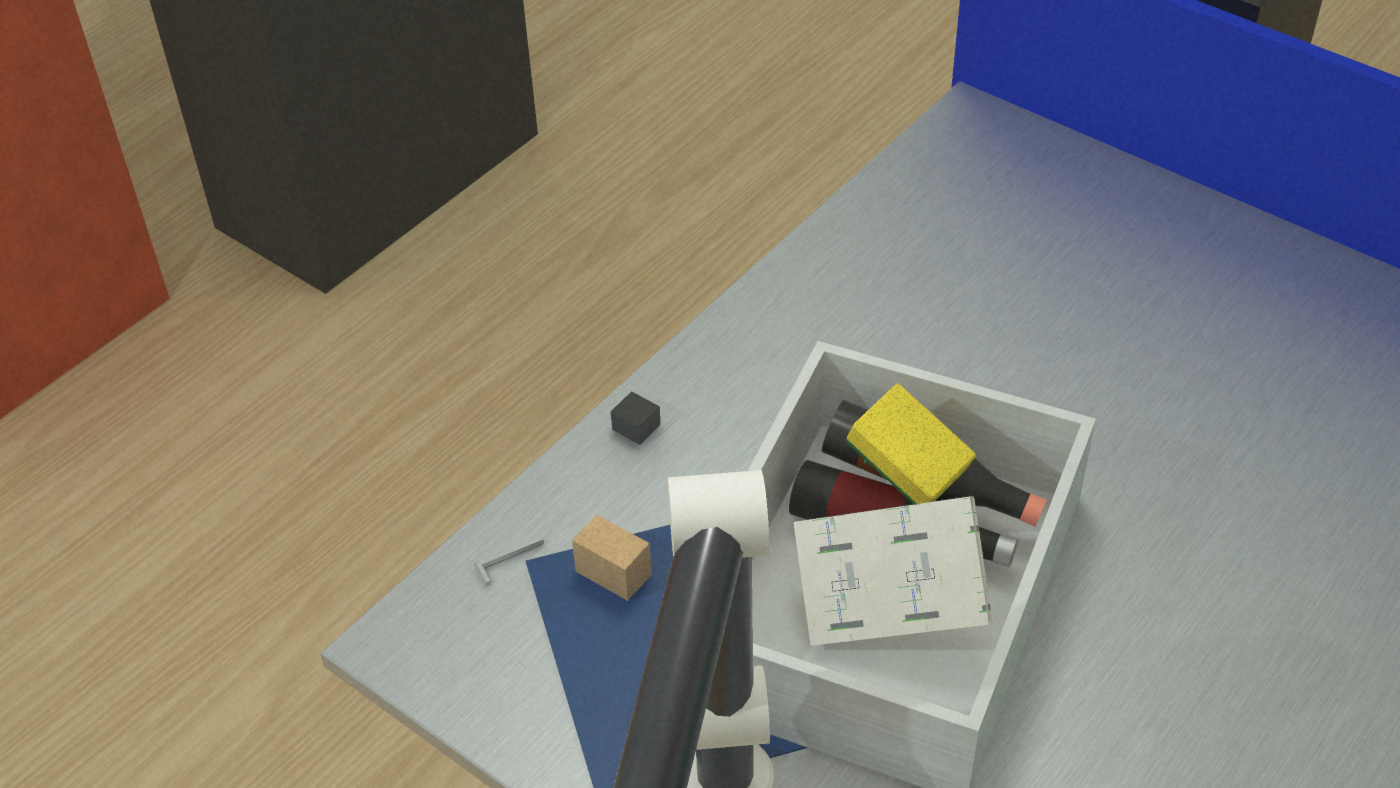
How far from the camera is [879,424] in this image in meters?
1.795

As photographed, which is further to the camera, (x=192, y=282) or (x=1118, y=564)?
(x=192, y=282)

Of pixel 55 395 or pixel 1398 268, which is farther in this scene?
pixel 55 395

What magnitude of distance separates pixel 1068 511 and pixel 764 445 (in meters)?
0.315

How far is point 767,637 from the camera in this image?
70.59 inches

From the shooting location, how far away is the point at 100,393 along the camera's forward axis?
2892 mm

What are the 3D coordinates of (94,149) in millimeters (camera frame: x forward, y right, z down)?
(2761, -925, -374)

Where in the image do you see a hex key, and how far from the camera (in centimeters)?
(503,556), 187.0 centimeters

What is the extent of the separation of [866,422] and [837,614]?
0.192 metres

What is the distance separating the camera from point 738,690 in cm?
152.3

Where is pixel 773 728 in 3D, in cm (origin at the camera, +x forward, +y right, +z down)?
(170.9, 7.0, 31.6)

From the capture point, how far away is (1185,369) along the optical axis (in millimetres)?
2042

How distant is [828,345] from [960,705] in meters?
0.407

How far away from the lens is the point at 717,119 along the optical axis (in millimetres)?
3342

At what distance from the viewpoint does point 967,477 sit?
183.3cm

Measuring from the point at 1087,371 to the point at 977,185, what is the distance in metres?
0.340

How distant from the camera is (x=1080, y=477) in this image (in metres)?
1.849

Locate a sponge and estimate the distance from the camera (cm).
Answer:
(910, 446), 179.0 cm

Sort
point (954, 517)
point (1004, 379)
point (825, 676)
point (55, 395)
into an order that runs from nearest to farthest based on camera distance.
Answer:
point (825, 676) < point (954, 517) < point (1004, 379) < point (55, 395)
